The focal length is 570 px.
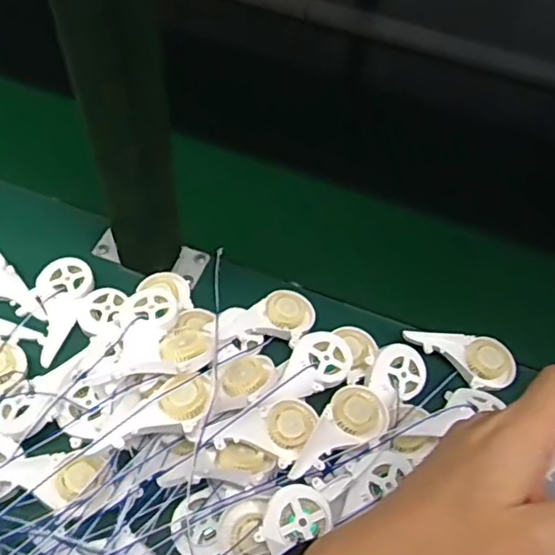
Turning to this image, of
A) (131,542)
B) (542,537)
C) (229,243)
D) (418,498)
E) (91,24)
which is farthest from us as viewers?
(229,243)

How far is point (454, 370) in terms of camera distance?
0.466 meters

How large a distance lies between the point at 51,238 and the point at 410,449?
1.171 feet

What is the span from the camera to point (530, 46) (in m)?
1.031

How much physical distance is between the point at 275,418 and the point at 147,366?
3.89 inches

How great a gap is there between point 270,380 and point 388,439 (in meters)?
0.097

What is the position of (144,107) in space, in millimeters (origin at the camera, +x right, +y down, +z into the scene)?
(-85, -109, 363)

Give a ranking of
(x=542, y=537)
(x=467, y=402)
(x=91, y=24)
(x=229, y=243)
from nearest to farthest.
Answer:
(x=542, y=537), (x=91, y=24), (x=467, y=402), (x=229, y=243)

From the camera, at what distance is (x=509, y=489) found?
221mm

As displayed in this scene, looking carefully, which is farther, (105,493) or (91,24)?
(105,493)

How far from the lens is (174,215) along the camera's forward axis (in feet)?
1.602

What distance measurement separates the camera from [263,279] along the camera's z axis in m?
0.506

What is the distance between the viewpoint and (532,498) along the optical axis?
22.7cm

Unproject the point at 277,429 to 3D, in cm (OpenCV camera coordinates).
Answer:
(0.0, 10.9, 40.5)

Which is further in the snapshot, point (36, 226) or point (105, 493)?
point (36, 226)

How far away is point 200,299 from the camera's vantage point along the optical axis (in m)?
0.476

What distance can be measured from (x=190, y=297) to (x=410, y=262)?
33.4 cm

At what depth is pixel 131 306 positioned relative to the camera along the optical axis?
0.451 meters

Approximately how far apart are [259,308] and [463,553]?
0.918 feet

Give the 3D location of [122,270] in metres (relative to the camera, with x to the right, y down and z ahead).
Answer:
(-0.137, -0.006, 0.503)

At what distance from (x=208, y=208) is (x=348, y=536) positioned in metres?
0.553

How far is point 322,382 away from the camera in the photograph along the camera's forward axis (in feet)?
1.416

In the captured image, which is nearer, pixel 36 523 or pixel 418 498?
pixel 418 498
